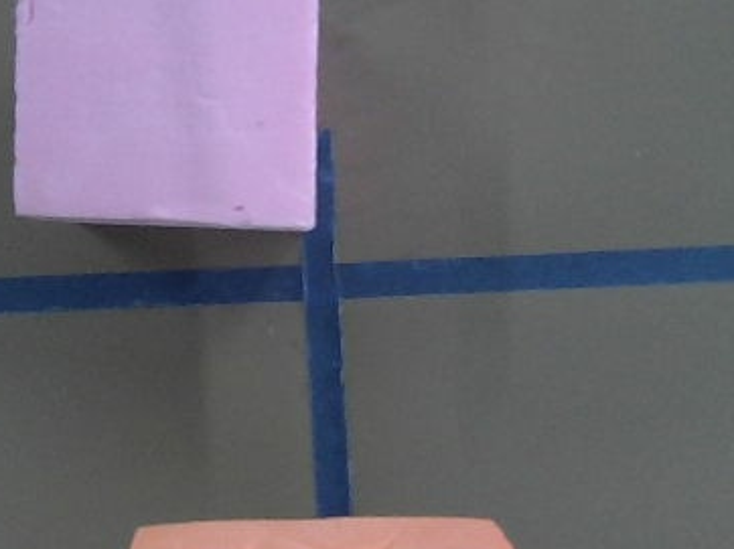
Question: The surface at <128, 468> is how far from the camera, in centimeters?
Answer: 25.0 centimeters

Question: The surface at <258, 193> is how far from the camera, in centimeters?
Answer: 19.3 centimeters

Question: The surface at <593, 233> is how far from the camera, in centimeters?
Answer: 26.1 centimeters

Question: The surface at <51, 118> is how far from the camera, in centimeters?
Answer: 18.8 centimeters

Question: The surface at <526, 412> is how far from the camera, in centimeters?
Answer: 26.1 centimeters

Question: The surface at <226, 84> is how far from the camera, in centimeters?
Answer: 19.2 centimeters

